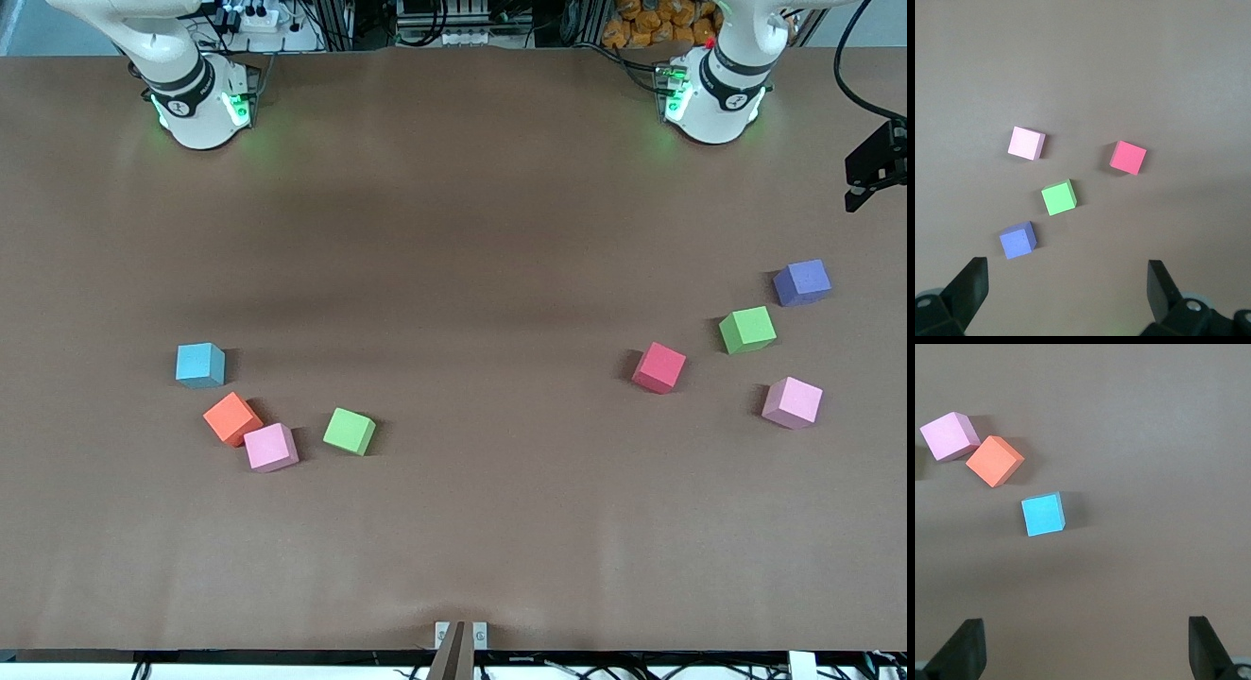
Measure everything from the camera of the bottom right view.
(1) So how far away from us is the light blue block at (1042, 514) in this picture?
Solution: The light blue block at (1042, 514) sits 58cm from the camera.
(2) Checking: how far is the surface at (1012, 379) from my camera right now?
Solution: The range from the camera to the surface at (1012, 379) is 61cm.
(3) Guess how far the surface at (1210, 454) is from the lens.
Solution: The surface at (1210, 454) appears at a camera distance of 61cm.
